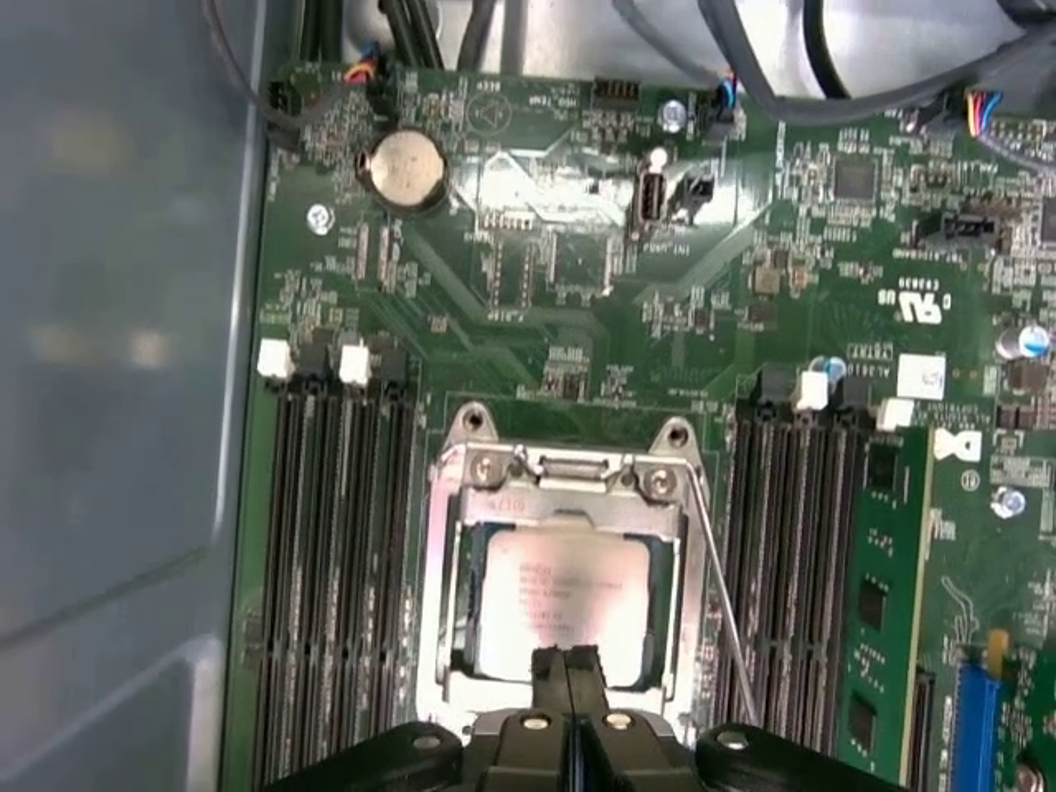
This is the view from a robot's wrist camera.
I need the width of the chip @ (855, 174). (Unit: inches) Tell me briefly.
Something like 0.4 inches.
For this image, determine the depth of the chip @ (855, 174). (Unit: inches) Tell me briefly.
Depth: 7.1 inches.
